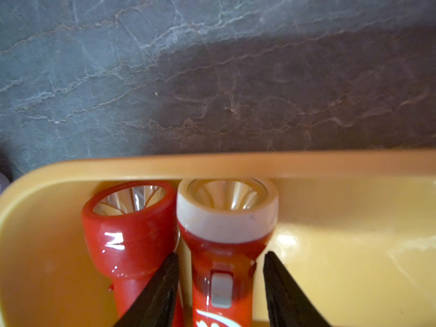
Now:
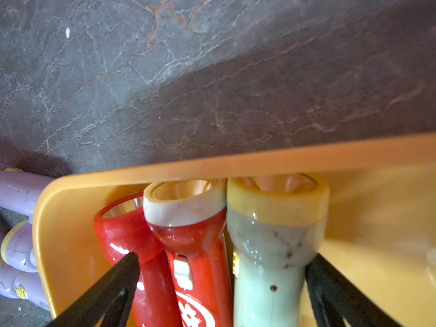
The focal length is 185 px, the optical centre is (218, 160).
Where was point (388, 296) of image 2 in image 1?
[377, 275]
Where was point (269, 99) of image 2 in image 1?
[292, 87]
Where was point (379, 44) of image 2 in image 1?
[400, 48]
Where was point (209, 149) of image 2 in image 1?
[219, 136]
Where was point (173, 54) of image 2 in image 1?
[182, 16]
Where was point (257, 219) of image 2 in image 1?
moved
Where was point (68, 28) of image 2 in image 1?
out of view
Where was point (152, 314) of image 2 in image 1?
out of view
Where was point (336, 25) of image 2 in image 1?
[366, 22]
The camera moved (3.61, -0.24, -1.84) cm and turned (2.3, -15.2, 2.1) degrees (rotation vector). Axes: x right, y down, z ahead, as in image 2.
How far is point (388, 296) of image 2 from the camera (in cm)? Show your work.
Same point in image 1: (377, 275)
Lens distortion: small, but non-square pixels can throw off triangulation
Depth by eye ≈ 10.1 cm
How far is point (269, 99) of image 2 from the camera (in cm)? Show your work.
Same point in image 1: (292, 87)
Lens distortion: small, but non-square pixels can throw off triangulation
Depth by eye ≈ 10.9 cm
